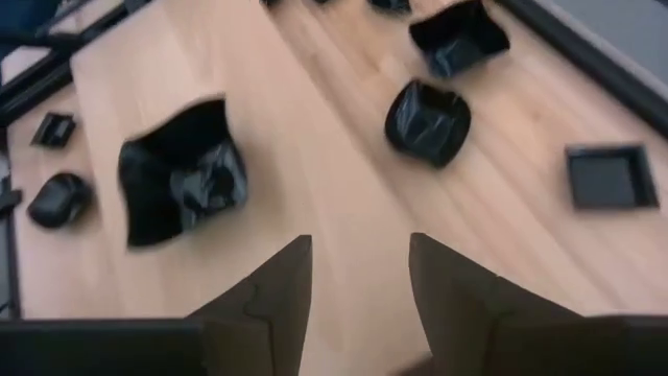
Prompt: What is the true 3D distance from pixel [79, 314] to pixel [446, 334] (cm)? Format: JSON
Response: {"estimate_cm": 49.1}

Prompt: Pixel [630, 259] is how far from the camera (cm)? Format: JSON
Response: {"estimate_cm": 28.2}

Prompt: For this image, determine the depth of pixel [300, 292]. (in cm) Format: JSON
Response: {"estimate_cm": 8.0}

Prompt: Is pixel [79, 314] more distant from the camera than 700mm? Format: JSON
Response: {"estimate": false}

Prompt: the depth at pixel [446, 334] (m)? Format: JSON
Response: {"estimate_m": 0.080}

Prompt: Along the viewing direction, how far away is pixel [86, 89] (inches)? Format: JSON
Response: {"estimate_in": 12.5}

